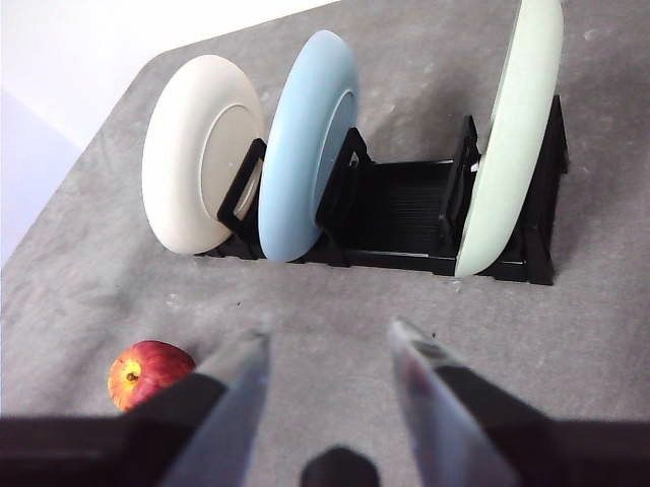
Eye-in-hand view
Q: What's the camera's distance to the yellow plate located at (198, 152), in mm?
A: 415
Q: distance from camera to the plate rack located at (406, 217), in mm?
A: 436
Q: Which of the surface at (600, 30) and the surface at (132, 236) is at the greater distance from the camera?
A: surface at (132, 236)
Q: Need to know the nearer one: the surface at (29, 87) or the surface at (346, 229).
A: surface at (346, 229)
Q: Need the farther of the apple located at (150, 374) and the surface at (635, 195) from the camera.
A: apple located at (150, 374)
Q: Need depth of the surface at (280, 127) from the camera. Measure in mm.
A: 302
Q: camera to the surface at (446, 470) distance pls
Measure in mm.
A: 83
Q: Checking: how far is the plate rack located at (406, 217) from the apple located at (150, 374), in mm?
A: 273
